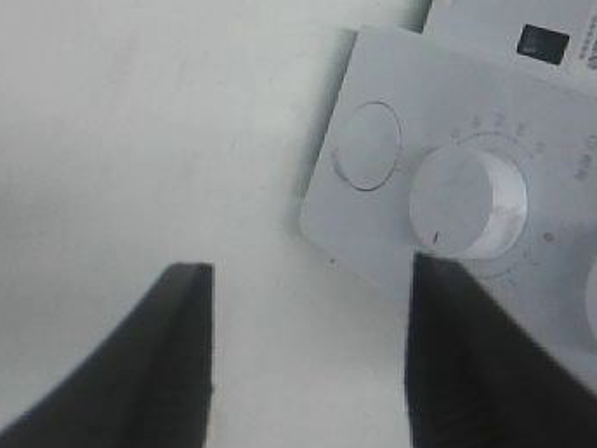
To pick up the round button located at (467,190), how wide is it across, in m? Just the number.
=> 0.041
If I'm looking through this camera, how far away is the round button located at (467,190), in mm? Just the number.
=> 287
